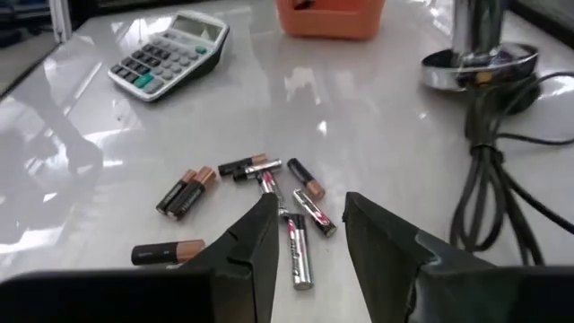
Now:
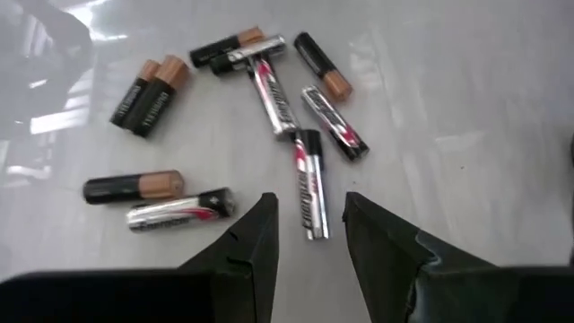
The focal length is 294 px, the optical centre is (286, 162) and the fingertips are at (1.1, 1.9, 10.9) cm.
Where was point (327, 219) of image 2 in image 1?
[309, 272]
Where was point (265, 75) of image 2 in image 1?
[269, 181]
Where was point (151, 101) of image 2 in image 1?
[188, 194]
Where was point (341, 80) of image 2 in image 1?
[317, 185]
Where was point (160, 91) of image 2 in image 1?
[196, 188]
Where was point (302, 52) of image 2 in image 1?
[293, 169]
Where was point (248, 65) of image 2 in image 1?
[258, 175]
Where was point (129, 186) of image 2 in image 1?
[169, 248]
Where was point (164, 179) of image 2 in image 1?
[196, 244]
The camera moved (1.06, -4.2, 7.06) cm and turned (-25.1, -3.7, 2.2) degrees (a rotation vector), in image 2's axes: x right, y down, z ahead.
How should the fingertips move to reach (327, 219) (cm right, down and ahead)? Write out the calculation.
Same point in image 1: (309, 272)
Lens distortion: small
Without the rotation = (309, 272) rotated by (25.1, 3.7, -2.2) degrees = (328, 137)
Shift in y = 137 - 219 = -82 px
Pixels from centre = 137 - 162 = -25 px
Depth = (focal length · move down - pixels from centre · move ahead) / shift = (294 · (-4.2) - (-25) · 7.06) / (-82) = (-1234.8 - (-176.5)) / (-82) = -1058.3 / (-82) = 12.9 cm
Right of the camera = (x - centre x) · depth / focal length = (327 - 286) · 12.9 / 294 = 1.8 cm
Down from the camera = (y - centre y) · depth / focal length = (219 - 162) · 12.9 / 294 = 2.5 cm
From the fingertips = (right, down, depth) - fingertips = (1.8, 2.5, 12.9) - (1.1, 1.9, 10.9) = (0.7, 0.6, 2.0) cm
Is that point where the fingertips would close? no
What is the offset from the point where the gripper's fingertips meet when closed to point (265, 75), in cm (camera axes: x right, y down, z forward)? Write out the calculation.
Same point in image 1: (269, 181)
Lens distortion: small
Without the rotation = (269, 181) rotated by (25.1, 3.7, -2.2) degrees = (286, 47)
Shift in y = 47 - 75 = -28 px
Pixels from centre = 47 - 162 = -115 px
Depth = (focal length · move down - pixels from centre · move ahead) / shift = (294 · (-4.2) - (-115) · 7.06) / (-28) = (-1234.8 - (-811.9)) / (-28) = -422.9 / (-28) = 15.1 cm
Right of the camera = (x - centre x) · depth / focal length = (265 - 286) · 15.1 / 294 = -1.1 cm
Down from the camera = (y - centre y) · depth / focal length = (75 - 162) · 15.1 / 294 = -4.5 cm
From the fingertips = (right, down, depth) - fingertips = (-1.1, -4.5, 15.1) - (1.1, 1.9, 10.9) = (-2.2, -6.4, 4.2) cm
Is that point where the fingertips would close? no
